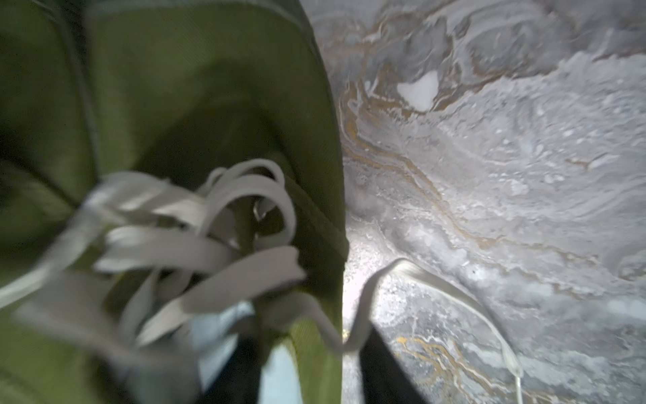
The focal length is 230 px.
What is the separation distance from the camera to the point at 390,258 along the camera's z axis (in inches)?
5.56

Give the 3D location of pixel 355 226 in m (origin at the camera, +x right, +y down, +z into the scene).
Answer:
(0.026, 0.016, 0.139)

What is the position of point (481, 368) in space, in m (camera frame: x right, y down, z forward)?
(0.113, 0.106, 0.151)

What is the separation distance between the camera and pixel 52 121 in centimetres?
8.1

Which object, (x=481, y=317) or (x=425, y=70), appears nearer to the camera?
(x=425, y=70)

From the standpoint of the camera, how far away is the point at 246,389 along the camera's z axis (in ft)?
0.219

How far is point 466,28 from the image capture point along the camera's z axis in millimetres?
120

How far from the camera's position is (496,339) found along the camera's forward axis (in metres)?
0.147

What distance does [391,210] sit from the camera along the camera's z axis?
0.448ft

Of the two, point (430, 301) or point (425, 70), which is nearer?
point (425, 70)

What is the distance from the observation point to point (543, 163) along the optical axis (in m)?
0.129

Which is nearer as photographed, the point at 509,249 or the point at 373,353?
the point at 373,353

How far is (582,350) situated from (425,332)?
9.9 cm

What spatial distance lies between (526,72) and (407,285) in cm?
13.0

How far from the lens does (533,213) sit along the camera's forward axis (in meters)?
0.133

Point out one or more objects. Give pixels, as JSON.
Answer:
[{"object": "shoe", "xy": [209, 88]}, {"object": "insole", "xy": [280, 374]}, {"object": "loose white laces", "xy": [216, 244]}]

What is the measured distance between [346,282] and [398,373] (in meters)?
0.082

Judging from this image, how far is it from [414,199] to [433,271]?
4.5cm
